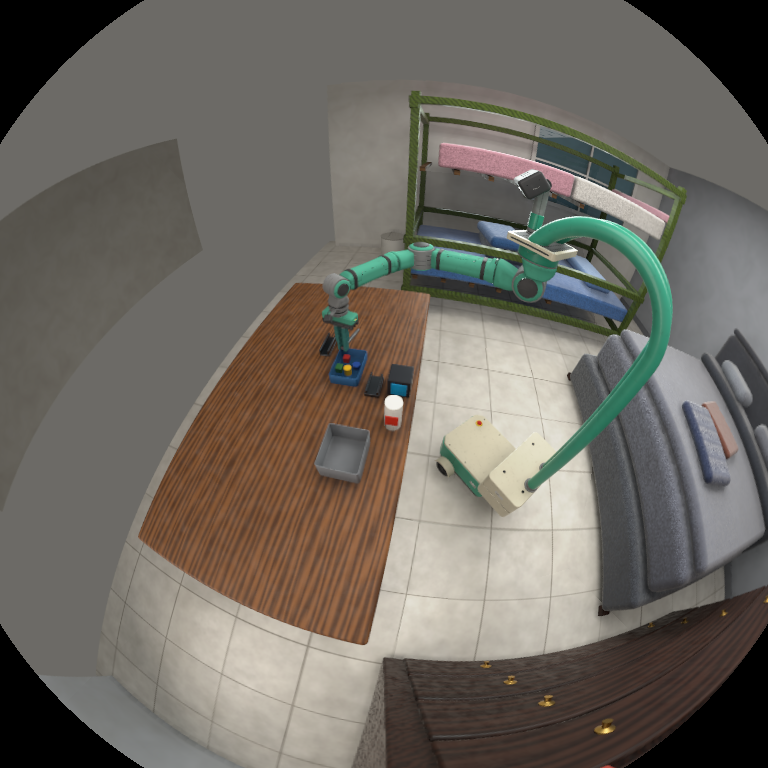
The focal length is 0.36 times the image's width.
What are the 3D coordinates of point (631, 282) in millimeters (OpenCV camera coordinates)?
(4334, -1777, 3142)

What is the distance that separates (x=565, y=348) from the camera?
2520 millimetres

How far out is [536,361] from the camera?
236.7 centimetres

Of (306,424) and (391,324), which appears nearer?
(306,424)

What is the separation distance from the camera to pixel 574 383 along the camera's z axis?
2.069 meters

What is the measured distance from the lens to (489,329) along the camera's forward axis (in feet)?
8.733

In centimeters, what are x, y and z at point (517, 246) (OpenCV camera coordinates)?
(137.3, -141.4, 233.0)

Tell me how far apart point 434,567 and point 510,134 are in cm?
434.5

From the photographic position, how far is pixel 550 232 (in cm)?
60.4

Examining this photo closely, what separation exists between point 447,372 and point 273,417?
5.251 ft

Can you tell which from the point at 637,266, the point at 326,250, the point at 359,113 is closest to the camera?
the point at 637,266

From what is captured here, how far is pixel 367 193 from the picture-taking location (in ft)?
11.091

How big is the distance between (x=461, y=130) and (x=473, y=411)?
141.88 inches

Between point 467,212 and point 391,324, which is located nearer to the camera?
point 391,324

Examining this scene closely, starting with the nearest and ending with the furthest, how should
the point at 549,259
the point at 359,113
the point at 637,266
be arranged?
1. the point at 637,266
2. the point at 549,259
3. the point at 359,113

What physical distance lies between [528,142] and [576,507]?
422.2 cm

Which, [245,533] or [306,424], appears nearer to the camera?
[245,533]

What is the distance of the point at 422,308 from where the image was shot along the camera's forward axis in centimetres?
146.8

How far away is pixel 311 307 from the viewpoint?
4.830 ft

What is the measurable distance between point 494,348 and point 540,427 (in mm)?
914

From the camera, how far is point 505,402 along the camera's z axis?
204.4cm

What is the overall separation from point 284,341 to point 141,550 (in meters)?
1.862

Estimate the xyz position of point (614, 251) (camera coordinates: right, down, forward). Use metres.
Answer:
(3.765, -2.164, 2.951)
